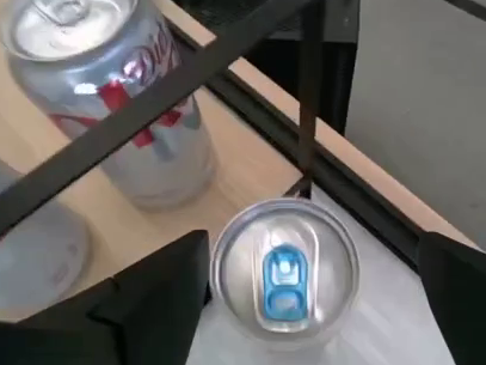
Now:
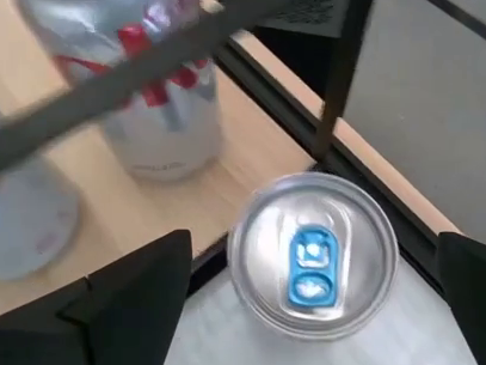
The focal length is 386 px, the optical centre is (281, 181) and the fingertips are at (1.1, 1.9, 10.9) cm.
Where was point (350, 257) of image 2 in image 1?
[319, 269]
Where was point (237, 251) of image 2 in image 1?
[218, 276]
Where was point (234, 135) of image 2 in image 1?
[224, 156]
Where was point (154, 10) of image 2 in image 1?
[129, 67]
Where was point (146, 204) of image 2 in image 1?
[149, 228]
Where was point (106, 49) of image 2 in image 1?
[93, 105]
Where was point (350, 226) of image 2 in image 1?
[318, 242]
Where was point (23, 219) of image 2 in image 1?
[38, 257]
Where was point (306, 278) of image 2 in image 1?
[280, 295]
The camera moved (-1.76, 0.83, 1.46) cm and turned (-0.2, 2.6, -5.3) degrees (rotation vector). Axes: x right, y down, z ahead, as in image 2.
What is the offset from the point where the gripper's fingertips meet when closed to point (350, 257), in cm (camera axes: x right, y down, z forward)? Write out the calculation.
Match in image 1: (319, 269)
Lens distortion: small
With the camera's turn undone = (319, 269) rotated by (0.2, -2.6, 5.3) degrees = (293, 270)
Parallax in x = 293 - 350 = -57 px
Pixels from centre = 293 - 281 = 12 px
Depth = (focal length * move right - pixels from centre * move ahead) / parallax = (386 * (-1.76) - 12 * 1.46) / (-57) = (-679.36 - 17.52) / (-57) = -696.88 / (-57) = 12.2 cm
Right of the camera = (x - centre x) * depth / focal length = (350 - 281) * 12.2 / 386 = 2.2 cm
Down from the camera = (y - centre y) * depth / focal length = (257 - 181) * 12.2 / 386 = 2.4 cm
Offset = (right, down, depth) - fingertips = (2.2, 2.4, 12.2) - (1.1, 1.9, 10.9) = (1.1, 0.5, 1.3) cm
Between the fingers? maybe
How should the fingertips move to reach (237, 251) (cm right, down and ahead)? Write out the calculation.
Match in image 1: (218, 276)
Lens distortion: small
With the camera's turn undone = (218, 276) rotated by (0.2, -2.6, 5.3) degrees = (191, 268)
Parallax in x = 191 - 237 = -46 px
Pixels from centre = 191 - 281 = -90 px
Depth = (focal length * move right - pixels from centre * move ahead) / parallax = (386 * (-1.76) - (-90) * 1.46) / (-46) = (-679.36 - (-131.4)) / (-46) = -547.96 / (-46) = 11.9 cm
Right of the camera = (x - centre x) * depth / focal length = (237 - 281) * 11.9 / 386 = -1.4 cm
Down from the camera = (y - centre y) * depth / focal length = (251 - 181) * 11.9 / 386 = 2.2 cm
Offset = (right, down, depth) - fingertips = (-1.4, 2.2, 11.9) - (1.1, 1.9, 10.9) = (-2.5, 0.3, 1.0) cm
Between the fingers? maybe
